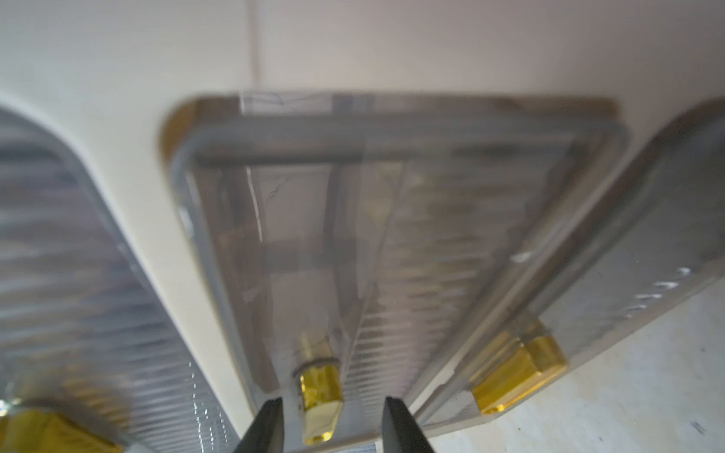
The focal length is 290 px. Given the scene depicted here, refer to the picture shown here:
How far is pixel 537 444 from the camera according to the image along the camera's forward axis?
18.1cm

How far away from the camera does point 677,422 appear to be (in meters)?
0.12

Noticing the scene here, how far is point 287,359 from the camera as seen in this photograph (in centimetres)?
9.3

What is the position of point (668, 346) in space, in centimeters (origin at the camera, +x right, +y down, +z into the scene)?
(11.4, 4.2, 12.0)

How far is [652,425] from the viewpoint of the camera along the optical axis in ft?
0.41

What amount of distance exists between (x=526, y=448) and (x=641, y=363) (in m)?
0.10

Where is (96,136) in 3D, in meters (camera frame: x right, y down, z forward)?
(-0.041, -0.013, 0.041)

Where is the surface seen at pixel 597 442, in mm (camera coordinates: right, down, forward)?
(111, 96, 147)

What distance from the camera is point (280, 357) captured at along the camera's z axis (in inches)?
3.61

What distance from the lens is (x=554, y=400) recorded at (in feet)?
0.55

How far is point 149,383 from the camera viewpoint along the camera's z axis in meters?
0.08

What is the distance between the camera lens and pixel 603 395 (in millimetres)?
143

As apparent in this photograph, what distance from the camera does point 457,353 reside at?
0.374ft
